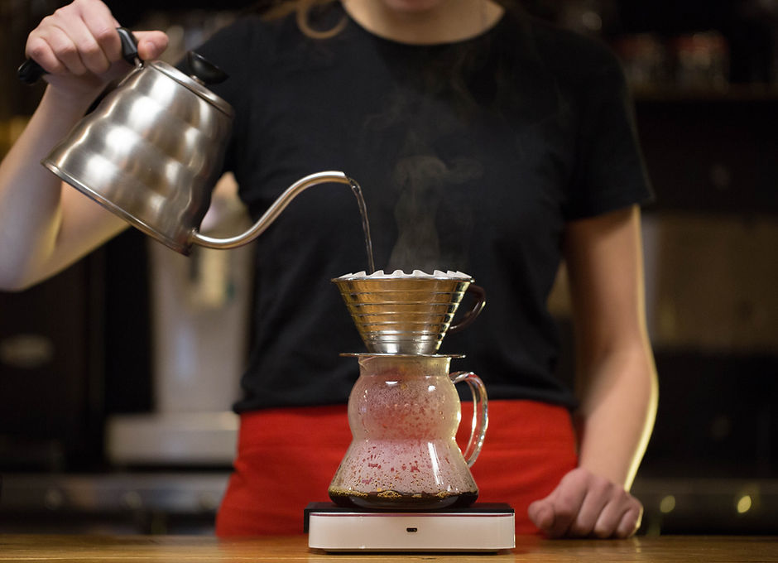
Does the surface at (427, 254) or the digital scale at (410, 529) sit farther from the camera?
The surface at (427, 254)

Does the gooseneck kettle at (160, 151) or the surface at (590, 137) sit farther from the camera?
The surface at (590, 137)

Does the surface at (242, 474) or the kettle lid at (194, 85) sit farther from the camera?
The surface at (242, 474)

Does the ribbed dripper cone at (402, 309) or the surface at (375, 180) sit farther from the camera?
The surface at (375, 180)

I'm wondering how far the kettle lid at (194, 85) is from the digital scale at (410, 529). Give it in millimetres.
About 388 millimetres

